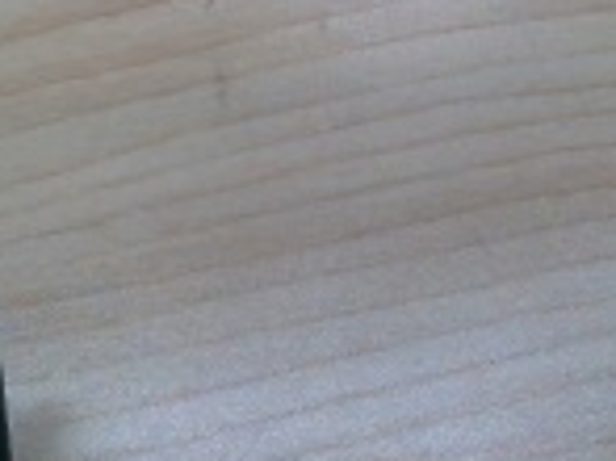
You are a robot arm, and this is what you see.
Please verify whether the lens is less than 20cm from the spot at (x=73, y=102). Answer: Yes.
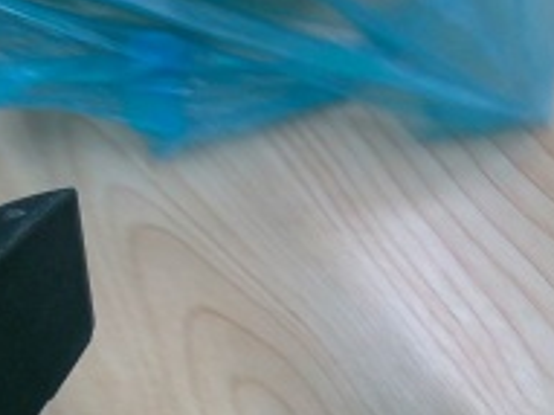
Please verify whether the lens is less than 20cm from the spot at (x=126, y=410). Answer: Yes.
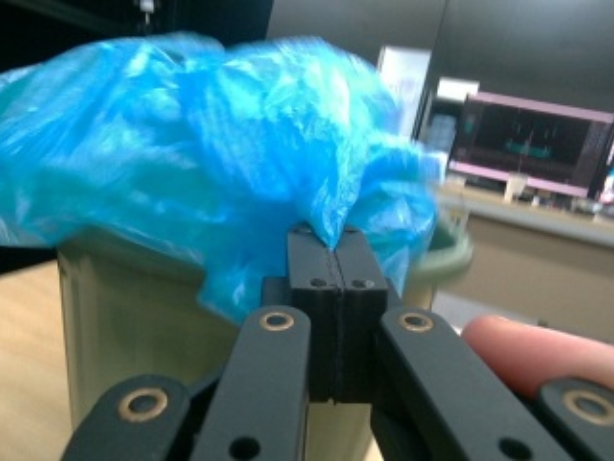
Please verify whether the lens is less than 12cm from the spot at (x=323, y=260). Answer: Yes.
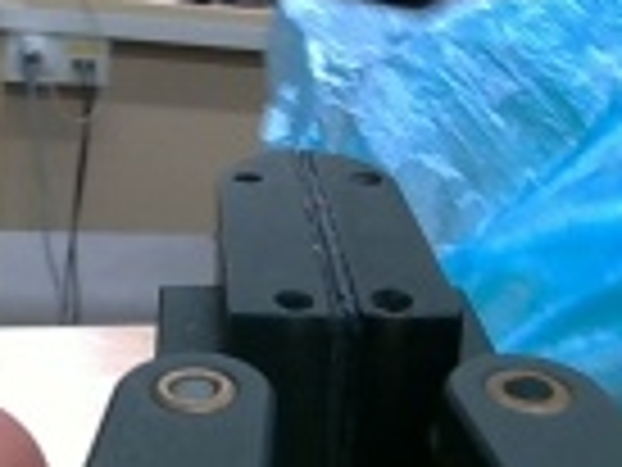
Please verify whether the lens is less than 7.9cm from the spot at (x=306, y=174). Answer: No.
